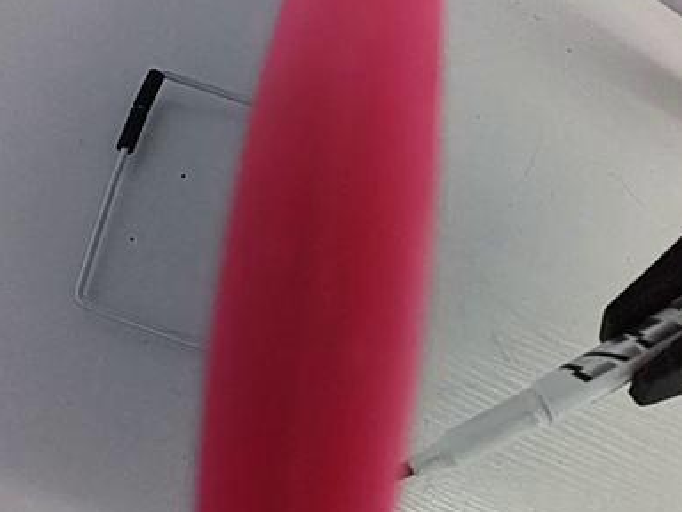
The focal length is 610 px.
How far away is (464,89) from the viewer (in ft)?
1.408

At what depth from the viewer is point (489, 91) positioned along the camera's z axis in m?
0.437

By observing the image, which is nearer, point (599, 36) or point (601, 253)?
point (601, 253)

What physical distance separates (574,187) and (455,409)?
0.195 metres

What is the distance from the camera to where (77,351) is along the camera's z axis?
28.4 centimetres

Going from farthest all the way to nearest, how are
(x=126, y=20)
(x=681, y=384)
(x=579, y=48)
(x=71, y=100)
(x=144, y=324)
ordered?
1. (x=579, y=48)
2. (x=126, y=20)
3. (x=71, y=100)
4. (x=144, y=324)
5. (x=681, y=384)

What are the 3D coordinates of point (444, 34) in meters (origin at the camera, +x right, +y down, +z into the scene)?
(0.083, -0.173, 0.451)

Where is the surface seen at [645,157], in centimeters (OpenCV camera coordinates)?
(25.5, -7.7, 45.7)

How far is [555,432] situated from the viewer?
0.334m

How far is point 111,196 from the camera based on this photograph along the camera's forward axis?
32.3cm

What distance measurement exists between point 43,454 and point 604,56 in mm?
536

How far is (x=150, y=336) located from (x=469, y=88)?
0.289 m

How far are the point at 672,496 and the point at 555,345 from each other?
134 mm

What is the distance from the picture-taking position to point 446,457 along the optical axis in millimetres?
120

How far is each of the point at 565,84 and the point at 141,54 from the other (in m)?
0.335

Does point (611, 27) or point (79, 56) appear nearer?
point (79, 56)

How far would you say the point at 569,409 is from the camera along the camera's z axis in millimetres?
115

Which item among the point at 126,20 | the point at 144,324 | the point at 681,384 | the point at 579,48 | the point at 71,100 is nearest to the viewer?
the point at 681,384

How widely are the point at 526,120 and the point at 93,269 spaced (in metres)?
0.321

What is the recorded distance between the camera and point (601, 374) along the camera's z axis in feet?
0.373

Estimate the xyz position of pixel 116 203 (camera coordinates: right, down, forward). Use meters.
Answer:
(-0.126, -0.028, 0.322)

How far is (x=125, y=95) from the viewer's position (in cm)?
35.2

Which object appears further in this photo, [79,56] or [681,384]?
[79,56]
